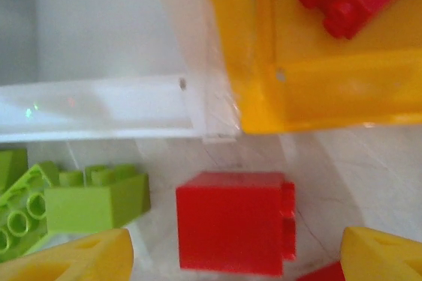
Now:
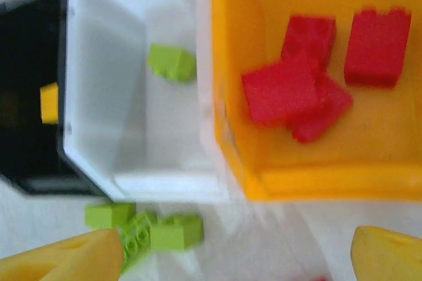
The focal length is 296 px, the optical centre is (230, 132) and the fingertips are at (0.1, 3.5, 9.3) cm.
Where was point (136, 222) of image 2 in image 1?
[26, 183]
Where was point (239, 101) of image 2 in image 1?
out of view
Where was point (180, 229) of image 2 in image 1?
[103, 192]
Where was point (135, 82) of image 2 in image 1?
out of view
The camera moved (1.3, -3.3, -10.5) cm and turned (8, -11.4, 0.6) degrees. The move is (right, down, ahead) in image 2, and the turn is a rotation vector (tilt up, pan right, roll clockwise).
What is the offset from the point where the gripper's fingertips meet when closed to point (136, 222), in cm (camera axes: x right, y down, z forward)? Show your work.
In image 1: (26, 183)
Lens distortion: small
Corrected for the turn = (26, 183) rotated by (-8, 11.4, -0.6) degrees = (99, 221)
Shift in x = 99 − 136 = -37 px
Pixels from centre = 99 − 230 = -131 px
Depth = (focal length × move right − pixels from centre × move ahead) / shift = (296 × 1.3 − (-131) × (-10.5)) / (-37) = (384.8 − 1375.5) / (-37) = -990.7 / (-37) = 26.8 cm
Right of the camera = (x − centre x) × depth / focal length = (136 − 230) × 26.8 / 296 = -8.5 cm
Down from the camera = (y − centre y) × depth / focal length = (222 − 132) × 26.8 / 296 = 8.1 cm
Offset = (right, down, depth) − fingertips = (-8.5, 8.1, 26.8) − (0.1, 3.5, 9.3) = (-8.6, 4.6, 17.5) cm
Is that point where the fingertips would close? no
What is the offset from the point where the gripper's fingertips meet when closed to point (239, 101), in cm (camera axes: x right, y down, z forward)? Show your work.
In image 1: out of view, so can't triangulate
Depth ≈ 17.2 cm
Right of the camera = (x − centre x) × depth / focal length = (239 − 230) × 17.2 / 296 = 0.5 cm
Down from the camera = (y − centre y) × depth / focal length = (101 − 132) × 17.2 / 296 = -1.8 cm
Offset = (right, down, depth) − fingertips = (0.5, -1.8, 17.2) − (0.1, 3.5, 9.3) = (0.4, -5.3, 7.9) cm
Is that point where the fingertips would close? no
